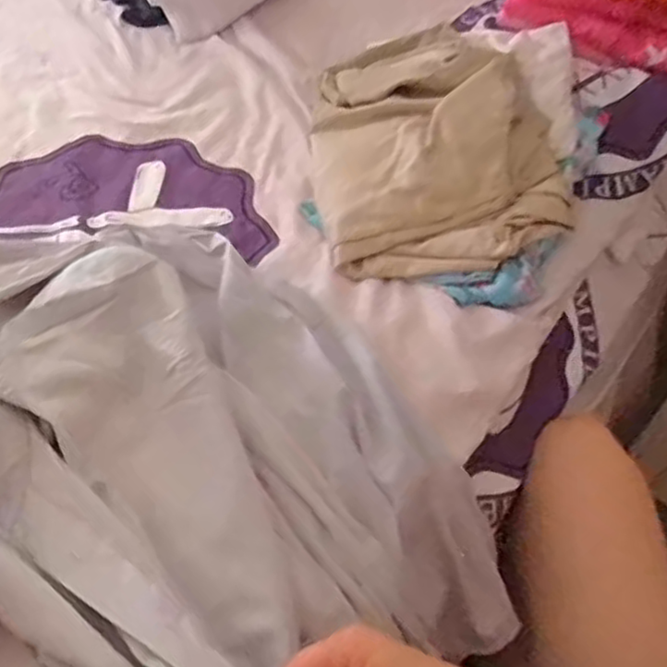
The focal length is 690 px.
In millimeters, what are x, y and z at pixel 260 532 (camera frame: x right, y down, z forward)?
(-50, 136, 473)

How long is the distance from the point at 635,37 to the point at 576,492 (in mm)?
463

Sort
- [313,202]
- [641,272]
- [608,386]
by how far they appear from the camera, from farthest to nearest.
[608,386]
[641,272]
[313,202]

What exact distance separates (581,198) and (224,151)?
15.24 inches

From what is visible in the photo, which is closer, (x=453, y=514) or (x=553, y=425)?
(x=453, y=514)

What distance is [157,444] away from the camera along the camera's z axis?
1.568 feet

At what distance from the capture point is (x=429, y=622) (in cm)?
51.3

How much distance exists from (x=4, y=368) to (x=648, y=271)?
676 millimetres

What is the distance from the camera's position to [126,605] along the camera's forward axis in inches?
15.68

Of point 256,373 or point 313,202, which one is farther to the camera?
point 313,202

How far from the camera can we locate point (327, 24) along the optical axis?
860 millimetres

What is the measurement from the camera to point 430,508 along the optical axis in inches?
20.39

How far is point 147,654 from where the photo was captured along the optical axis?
1.266ft

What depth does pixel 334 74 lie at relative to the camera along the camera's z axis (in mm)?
799

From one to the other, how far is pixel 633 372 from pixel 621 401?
0.053 meters

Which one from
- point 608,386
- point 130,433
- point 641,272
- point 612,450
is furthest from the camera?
point 608,386

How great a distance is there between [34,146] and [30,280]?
0.980 ft

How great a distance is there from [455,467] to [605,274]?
0.389m

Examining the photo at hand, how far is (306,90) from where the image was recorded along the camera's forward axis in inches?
32.05

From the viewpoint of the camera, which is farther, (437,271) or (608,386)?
(608,386)

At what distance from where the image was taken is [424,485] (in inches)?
20.41

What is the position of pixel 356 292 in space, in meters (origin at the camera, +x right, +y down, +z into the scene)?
(0.020, -0.038, 0.630)

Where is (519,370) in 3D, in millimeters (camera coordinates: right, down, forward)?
(165, 33, 624)
